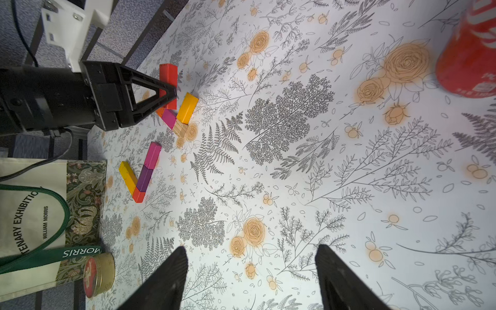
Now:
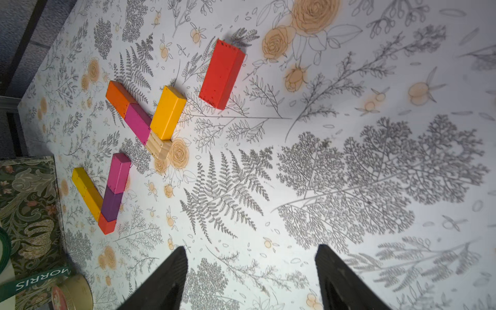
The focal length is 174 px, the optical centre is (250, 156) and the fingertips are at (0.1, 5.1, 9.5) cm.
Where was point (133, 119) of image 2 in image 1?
[166, 116]
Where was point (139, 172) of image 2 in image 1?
[166, 151]
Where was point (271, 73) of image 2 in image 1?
[241, 74]
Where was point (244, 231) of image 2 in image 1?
[228, 168]
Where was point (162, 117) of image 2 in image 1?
[183, 109]
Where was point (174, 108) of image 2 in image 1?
[191, 103]
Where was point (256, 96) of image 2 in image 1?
[234, 87]
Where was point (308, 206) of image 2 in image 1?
[261, 138]
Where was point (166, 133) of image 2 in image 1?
[185, 119]
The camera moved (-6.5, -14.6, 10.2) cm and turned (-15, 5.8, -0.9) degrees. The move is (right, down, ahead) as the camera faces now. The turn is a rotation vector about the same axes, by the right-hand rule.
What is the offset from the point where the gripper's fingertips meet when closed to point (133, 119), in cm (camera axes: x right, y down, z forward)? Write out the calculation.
In image 1: (166, 116)
Lens distortion: small
With the camera's turn undone = (166, 116) rotated by (15, -5.8, 0.9) degrees = (133, 58)
Disparity in y = 58 - 119 = -61 px
Pixels from centre = 58 - 156 = -98 px
Depth = (focal length * move down - pixels from centre * move ahead) / disparity = (174 * (-14.6) - (-98) * 10.2) / (-61) = (-2540.4 - (-999.6)) / (-61) = -1540.8 / (-61) = 25.3 cm
Right of the camera ~ -17.1 cm
Down from the camera ~ -5.0 cm
Offset = (right, down, depth) - fingertips = (-17.1, -5.0, 25.3) - (0.1, 5.1, 9.5) = (-17.2, -10.1, 15.8) cm
If I closed now, would that point be between the fingertips? no
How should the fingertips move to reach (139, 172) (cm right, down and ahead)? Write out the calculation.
In image 1: (166, 151)
Lens distortion: small
With the camera's turn undone = (166, 151) rotated by (15, -5.8, 0.9) degrees = (139, 101)
Disparity in y = 101 - 172 = -71 px
Pixels from centre = 101 - 156 = -55 px
Depth = (focal length * move down - pixels from centre * move ahead) / disparity = (174 * (-14.6) - (-55) * 10.2) / (-71) = (-2540.4 - (-561)) / (-71) = -1979.4 / (-71) = 27.9 cm
Right of the camera ~ -17.7 cm
Down from the camera ~ 2.4 cm
Offset = (right, down, depth) - fingertips = (-17.7, 2.4, 27.9) - (0.1, 5.1, 9.5) = (-17.8, -2.7, 18.4) cm
If I closed now, would that point be between the fingertips? no
